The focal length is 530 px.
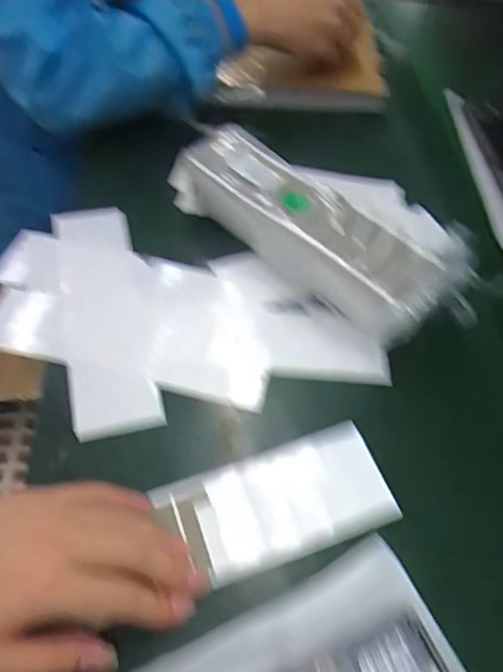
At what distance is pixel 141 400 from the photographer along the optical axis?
36.7 centimetres

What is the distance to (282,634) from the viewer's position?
277mm

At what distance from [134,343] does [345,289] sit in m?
0.164

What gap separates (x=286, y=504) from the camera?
0.329 m

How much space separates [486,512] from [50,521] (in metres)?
0.373

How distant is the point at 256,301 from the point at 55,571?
0.245 meters

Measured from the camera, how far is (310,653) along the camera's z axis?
275mm

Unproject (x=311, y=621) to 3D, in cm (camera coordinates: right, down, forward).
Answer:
(3.2, 15.3, 28.1)

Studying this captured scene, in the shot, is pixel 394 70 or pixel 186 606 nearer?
pixel 186 606

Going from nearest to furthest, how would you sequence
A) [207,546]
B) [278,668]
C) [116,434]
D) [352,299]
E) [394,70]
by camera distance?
[278,668], [207,546], [116,434], [352,299], [394,70]

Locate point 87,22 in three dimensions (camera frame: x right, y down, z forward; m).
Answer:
(-0.143, -0.273, 0.458)

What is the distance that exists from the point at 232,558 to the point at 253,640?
4.7cm

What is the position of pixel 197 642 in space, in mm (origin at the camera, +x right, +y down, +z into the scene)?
(-28, 159, 272)

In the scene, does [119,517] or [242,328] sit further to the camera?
[242,328]

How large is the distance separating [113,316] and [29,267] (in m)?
0.090

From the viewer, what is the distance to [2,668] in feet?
0.819

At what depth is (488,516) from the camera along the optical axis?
467mm

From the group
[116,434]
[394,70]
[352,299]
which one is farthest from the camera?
[394,70]

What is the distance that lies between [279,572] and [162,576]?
69 mm

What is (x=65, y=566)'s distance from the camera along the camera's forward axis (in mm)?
259

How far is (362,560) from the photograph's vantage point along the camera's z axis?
0.985ft

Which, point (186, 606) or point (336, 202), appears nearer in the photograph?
point (186, 606)

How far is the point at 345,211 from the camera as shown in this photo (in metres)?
0.419
